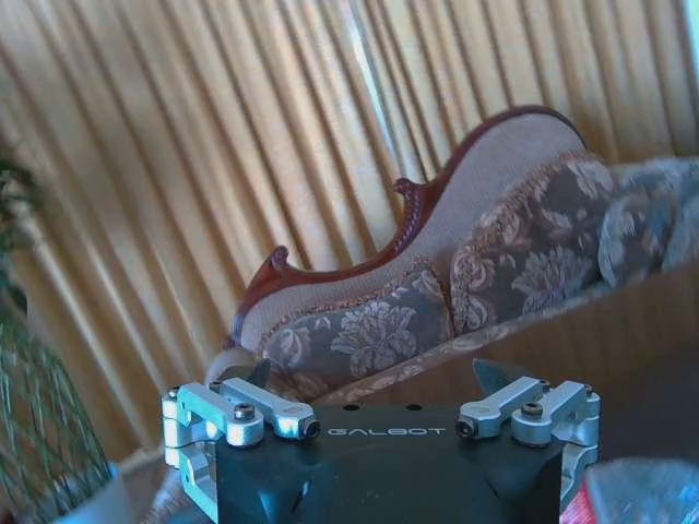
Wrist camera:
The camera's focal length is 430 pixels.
does the camera sit more than 0.8 m from point (305, 330)
Answer in JSON. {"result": true}
Identify the one closer to the camera: point (276, 133) or point (513, 213). Answer in JSON. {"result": "point (513, 213)"}
What's the z-distance of point (340, 58) from the camera (m)? Answer in JSON. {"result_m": 2.1}
What distance separates point (500, 93) from the camera (m)? Answer in JSON. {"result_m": 2.3}
Checking: how far is point (299, 262) from my camera right now (m)? Answer in JSON. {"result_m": 2.2}
